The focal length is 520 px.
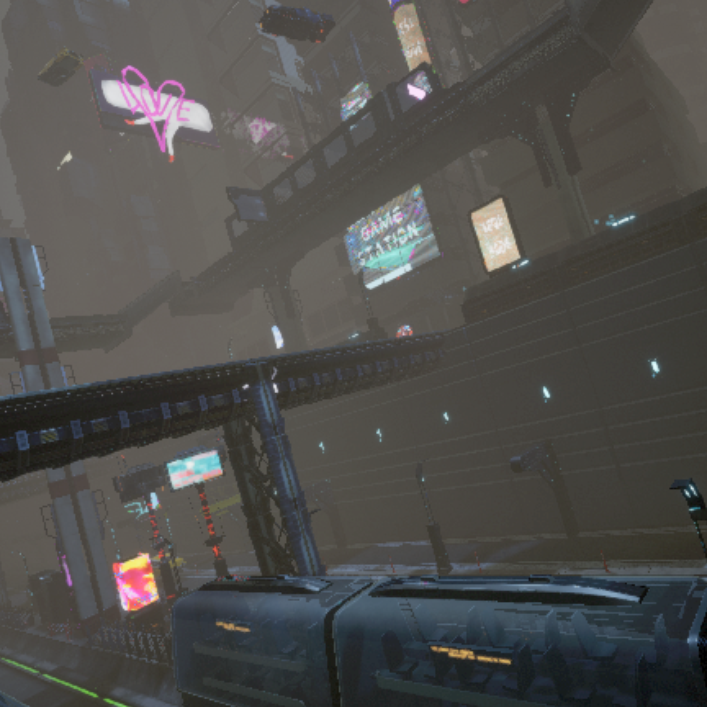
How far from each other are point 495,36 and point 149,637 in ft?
146

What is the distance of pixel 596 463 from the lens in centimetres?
2452

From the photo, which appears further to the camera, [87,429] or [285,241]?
[285,241]

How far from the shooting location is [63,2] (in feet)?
278

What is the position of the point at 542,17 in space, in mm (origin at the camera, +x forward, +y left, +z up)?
(35423, -13321, 23564)

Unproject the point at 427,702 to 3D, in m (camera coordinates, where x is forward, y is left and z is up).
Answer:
(13.64, -2.00, -9.20)

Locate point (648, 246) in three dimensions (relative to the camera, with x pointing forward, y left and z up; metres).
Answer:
(22.11, -13.27, 4.80)

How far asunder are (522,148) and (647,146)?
27.0 feet

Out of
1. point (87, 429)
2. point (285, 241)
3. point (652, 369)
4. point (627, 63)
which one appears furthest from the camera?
point (285, 241)

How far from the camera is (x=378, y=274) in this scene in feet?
153

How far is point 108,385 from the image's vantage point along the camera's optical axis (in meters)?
17.6

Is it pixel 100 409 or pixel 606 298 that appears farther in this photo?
pixel 606 298

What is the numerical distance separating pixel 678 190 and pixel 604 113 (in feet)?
22.8

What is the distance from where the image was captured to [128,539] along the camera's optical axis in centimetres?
6603

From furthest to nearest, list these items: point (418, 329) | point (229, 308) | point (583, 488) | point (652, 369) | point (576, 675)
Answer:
point (229, 308)
point (418, 329)
point (583, 488)
point (652, 369)
point (576, 675)

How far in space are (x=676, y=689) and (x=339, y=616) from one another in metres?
7.11

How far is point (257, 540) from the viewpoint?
2217 centimetres

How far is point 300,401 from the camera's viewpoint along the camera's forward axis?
75.8 feet

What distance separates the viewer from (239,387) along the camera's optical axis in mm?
20807

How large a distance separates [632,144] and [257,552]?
103 feet

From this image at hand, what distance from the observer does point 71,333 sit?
136 ft

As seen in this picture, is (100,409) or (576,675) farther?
(100,409)

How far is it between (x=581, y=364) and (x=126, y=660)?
28359mm
